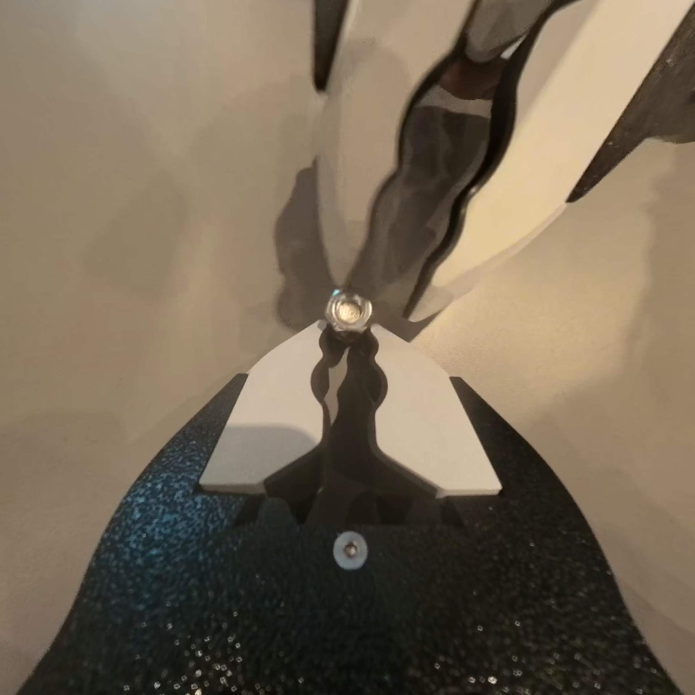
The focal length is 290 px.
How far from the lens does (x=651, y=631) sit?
0.13 metres

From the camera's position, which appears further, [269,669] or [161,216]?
[161,216]

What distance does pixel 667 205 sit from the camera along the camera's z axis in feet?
0.53

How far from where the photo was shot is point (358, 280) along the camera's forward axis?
152mm

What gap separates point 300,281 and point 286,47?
14.0cm

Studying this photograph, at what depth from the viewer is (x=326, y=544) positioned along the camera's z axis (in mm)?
50

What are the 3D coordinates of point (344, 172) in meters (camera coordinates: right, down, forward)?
(-0.001, -0.051, 0.085)

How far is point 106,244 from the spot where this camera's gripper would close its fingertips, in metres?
0.13

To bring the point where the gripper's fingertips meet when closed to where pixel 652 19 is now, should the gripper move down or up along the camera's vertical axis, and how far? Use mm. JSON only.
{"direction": "up", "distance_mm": 61}

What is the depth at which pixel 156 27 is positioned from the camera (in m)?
0.17

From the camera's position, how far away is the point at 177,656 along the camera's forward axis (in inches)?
1.54

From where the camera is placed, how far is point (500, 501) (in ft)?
0.20

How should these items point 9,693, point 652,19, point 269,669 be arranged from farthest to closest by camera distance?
point 9,693 > point 652,19 > point 269,669

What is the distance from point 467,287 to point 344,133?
6.0 centimetres

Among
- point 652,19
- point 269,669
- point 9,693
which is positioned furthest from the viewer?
point 9,693

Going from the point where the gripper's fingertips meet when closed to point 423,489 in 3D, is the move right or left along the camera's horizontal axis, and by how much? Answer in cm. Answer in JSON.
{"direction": "right", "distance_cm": 1.6}

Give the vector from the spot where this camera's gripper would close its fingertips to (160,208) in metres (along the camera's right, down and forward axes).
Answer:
(-0.099, -0.064, 0.010)

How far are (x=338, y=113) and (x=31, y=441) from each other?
19.1 cm

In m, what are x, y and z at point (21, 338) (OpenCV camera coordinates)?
(-0.161, -0.004, 0.144)

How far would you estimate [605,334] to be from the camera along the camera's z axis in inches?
5.94

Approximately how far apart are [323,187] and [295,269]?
2.55 inches

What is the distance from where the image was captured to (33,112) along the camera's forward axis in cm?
15.9

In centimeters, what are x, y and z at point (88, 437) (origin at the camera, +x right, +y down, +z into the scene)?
(-12.3, 4.3, 13.9)

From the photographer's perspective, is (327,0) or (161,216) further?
(161,216)

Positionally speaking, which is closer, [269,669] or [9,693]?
[269,669]

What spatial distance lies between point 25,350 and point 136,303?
0.185ft
